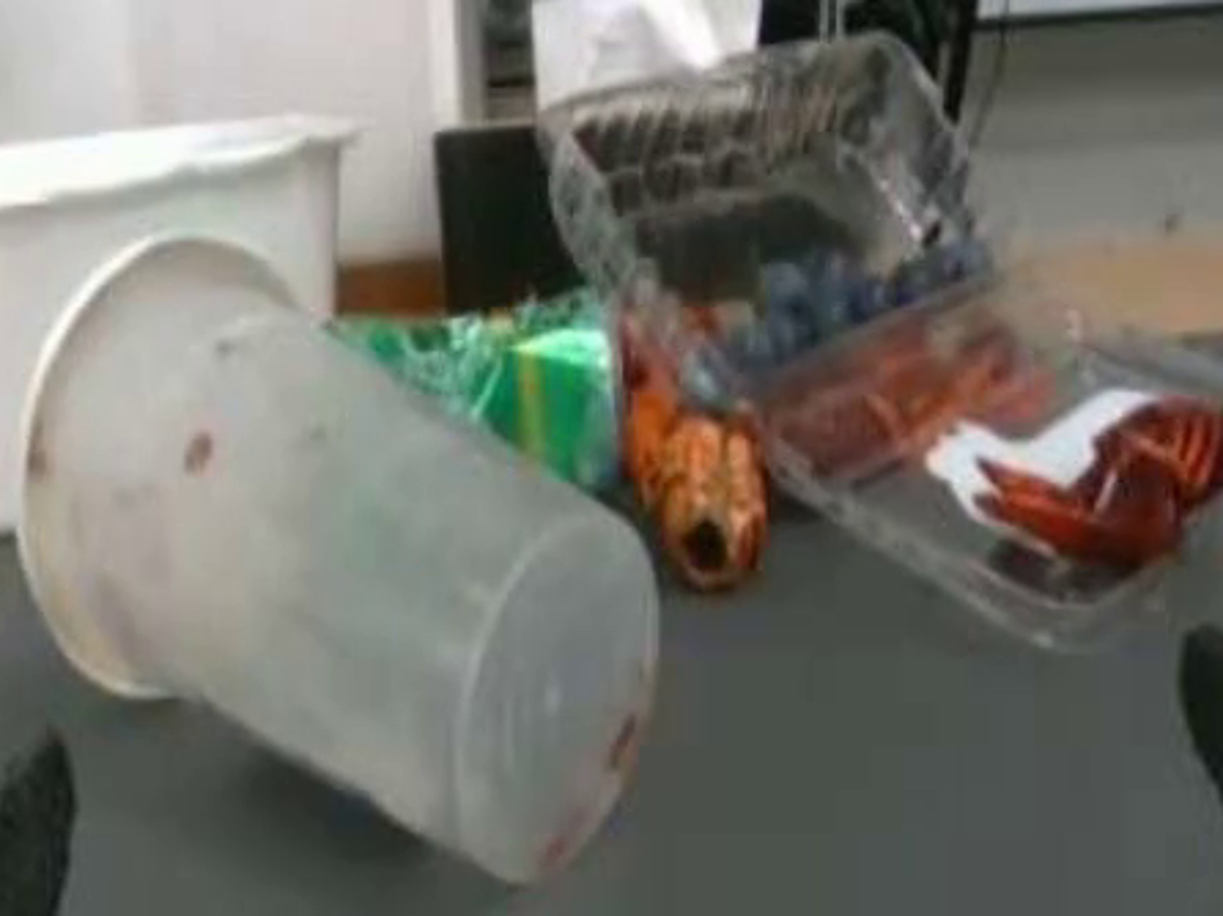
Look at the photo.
Prompt: Actual length of the plastic cup, please. In cm, please. Roughly is fine.
Response: 15 centimeters or so.

